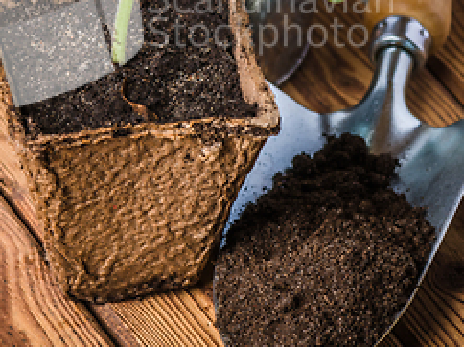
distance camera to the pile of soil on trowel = 47.7cm
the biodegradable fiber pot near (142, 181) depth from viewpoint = 45.5cm
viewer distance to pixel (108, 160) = 44.5cm
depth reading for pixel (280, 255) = 48.6cm
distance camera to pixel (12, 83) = 44.9cm
